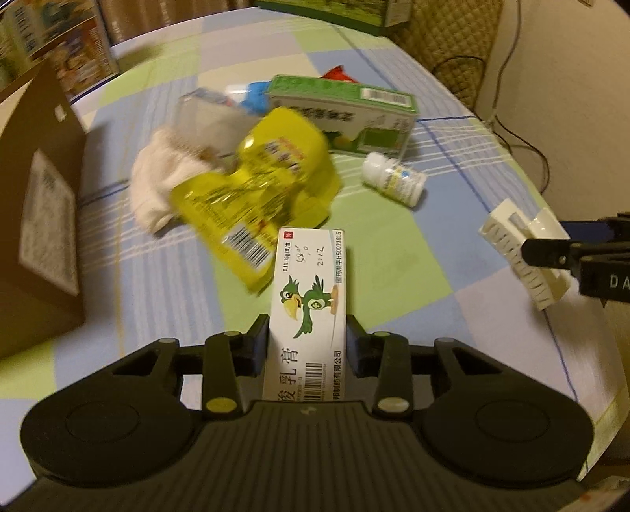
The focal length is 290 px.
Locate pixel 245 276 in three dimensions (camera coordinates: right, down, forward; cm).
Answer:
(-3.7, 1.5, 17.1)

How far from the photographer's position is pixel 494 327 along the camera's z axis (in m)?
0.171

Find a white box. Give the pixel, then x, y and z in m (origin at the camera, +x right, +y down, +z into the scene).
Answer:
(311,292), at (0.002, 0.021, 0.148)

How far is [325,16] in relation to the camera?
395mm

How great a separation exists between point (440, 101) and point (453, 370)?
330 mm

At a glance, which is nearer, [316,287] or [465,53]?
[316,287]

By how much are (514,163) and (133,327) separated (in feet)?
1.250

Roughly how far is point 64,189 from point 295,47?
345 millimetres

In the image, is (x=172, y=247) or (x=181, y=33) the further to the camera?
(x=181, y=33)

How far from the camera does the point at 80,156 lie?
0.234 meters

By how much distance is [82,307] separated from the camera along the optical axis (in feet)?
0.552

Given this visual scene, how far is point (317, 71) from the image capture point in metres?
0.312

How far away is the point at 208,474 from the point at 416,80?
1.341 ft

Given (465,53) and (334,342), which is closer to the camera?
(334,342)

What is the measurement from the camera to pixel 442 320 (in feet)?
0.572

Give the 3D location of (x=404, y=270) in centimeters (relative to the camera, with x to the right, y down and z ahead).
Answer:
(6.6, 1.4, 19.2)

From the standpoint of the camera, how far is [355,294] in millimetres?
184

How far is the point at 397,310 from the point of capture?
178 mm
